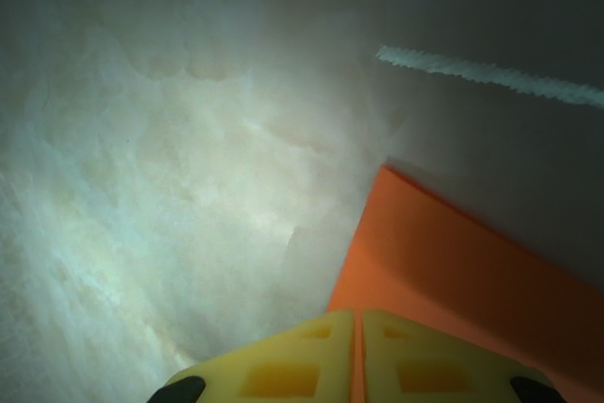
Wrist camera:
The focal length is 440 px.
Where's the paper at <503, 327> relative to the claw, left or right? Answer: right
